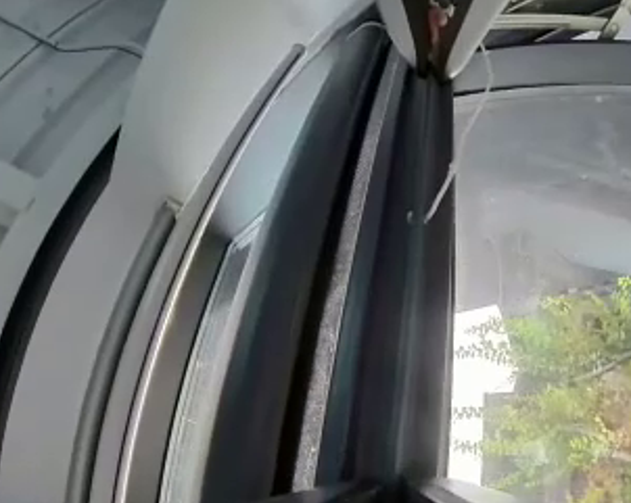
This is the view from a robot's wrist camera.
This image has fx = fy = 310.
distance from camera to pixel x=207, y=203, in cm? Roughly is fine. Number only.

27

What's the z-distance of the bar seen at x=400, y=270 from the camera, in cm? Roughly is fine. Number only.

13

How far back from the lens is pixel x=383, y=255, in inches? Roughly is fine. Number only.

5

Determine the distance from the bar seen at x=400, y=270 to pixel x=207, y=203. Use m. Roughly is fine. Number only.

0.20

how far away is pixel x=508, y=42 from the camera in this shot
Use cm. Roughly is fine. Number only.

30

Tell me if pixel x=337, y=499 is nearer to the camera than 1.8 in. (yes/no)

no

